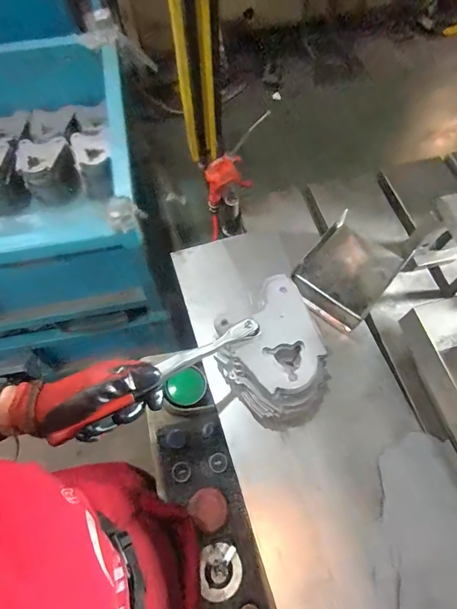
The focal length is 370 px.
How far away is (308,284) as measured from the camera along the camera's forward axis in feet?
1.886

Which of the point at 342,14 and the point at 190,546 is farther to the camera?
the point at 342,14

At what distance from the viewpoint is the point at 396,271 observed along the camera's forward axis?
1.902 ft

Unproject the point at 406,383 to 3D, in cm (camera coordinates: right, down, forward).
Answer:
(27.2, 12.1, 56.0)

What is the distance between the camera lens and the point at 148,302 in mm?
1032

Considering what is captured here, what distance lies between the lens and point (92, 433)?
37.0 centimetres

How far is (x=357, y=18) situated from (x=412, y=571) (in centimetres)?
273.4

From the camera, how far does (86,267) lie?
847 mm

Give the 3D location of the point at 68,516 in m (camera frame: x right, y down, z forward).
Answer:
(-0.107, 0.142, 0.243)

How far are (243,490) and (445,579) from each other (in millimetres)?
261

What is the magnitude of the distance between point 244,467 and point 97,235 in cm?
49.5

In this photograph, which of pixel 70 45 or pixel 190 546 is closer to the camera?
pixel 190 546

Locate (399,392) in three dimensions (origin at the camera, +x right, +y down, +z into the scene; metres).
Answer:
(0.260, 0.134, 0.555)

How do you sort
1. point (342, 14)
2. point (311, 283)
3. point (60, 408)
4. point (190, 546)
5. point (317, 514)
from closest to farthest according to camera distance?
point (60, 408), point (190, 546), point (317, 514), point (311, 283), point (342, 14)

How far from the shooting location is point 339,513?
0.490 meters

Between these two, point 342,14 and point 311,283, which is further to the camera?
point 342,14

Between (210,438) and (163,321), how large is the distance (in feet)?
1.807

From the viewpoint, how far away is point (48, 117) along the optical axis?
3.480 ft

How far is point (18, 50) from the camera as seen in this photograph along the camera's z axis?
997mm

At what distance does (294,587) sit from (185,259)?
50.5cm

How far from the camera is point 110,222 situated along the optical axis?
687 millimetres

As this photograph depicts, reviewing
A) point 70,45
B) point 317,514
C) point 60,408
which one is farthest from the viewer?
point 70,45

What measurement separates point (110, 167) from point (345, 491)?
3.183 ft
